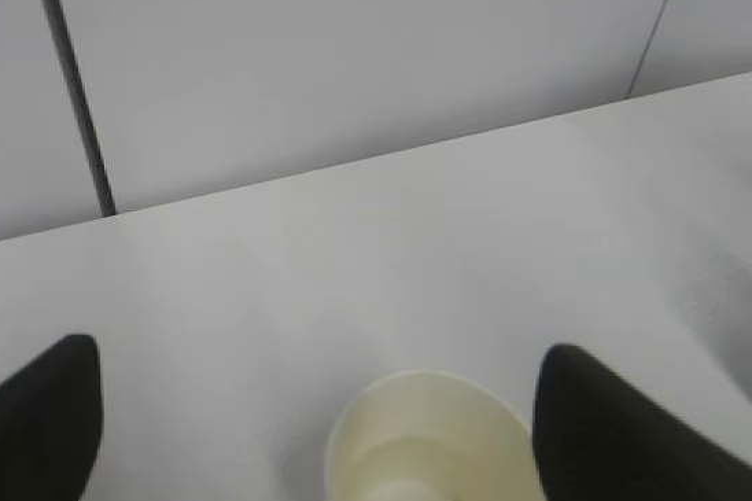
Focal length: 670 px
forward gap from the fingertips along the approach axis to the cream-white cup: 112 millimeters.
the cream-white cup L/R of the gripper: Right.
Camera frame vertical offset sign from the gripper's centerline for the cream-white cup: Down.
